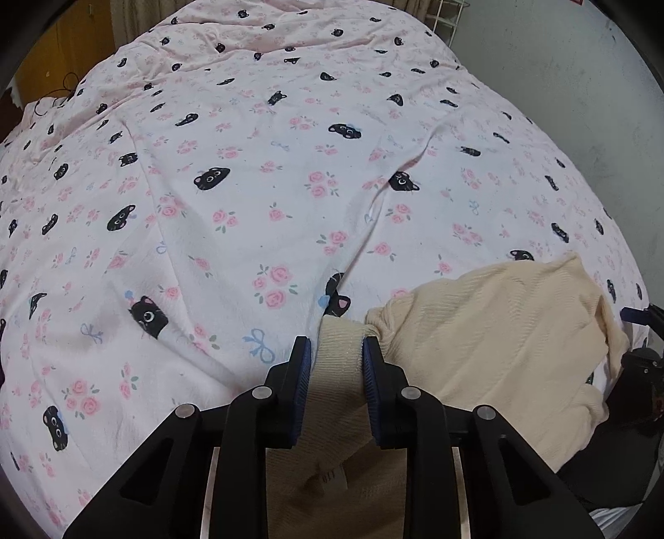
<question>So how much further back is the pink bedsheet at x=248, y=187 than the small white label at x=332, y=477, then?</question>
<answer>8.8 centimetres</answer>
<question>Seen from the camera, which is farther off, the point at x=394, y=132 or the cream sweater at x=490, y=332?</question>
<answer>The point at x=394, y=132</answer>
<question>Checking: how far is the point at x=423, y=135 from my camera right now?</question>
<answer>25.3 centimetres</answer>
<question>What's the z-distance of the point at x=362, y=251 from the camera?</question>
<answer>16.1 centimetres</answer>
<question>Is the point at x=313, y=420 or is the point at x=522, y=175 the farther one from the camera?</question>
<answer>The point at x=522, y=175</answer>
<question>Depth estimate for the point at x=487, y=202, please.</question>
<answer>21.3 centimetres</answer>
